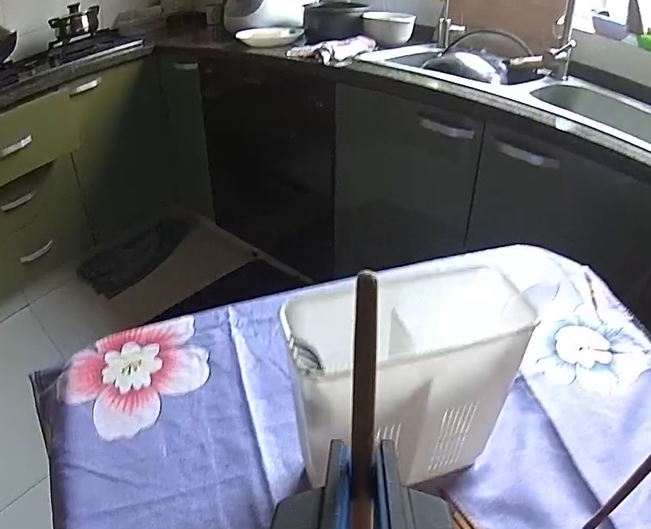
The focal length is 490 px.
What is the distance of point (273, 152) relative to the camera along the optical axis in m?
1.450

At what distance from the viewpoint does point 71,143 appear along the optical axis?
1.465 meters

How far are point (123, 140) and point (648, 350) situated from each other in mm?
1767

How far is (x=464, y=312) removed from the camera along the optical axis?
12.25 inches

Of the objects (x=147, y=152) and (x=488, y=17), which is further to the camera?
(x=147, y=152)

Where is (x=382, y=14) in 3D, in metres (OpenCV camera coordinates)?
(0.153, -0.750, 1.320)

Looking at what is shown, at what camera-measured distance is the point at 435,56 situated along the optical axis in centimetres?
127.9

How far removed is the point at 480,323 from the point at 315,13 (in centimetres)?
131.4

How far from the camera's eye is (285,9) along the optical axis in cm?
142.8

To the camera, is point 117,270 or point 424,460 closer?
point 424,460

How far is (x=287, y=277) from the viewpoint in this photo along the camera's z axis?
1730 millimetres

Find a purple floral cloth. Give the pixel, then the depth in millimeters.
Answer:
(173, 452), 371 millimeters

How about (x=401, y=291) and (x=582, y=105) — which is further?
(x=582, y=105)

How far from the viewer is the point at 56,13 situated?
1.709m

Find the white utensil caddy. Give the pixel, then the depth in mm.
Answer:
(475, 404), 293 mm

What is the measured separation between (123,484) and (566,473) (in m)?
0.363

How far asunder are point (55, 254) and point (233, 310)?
1503 mm

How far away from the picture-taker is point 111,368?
44.9cm

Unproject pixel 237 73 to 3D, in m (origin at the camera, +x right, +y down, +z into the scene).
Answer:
(-0.266, -0.578, 1.385)
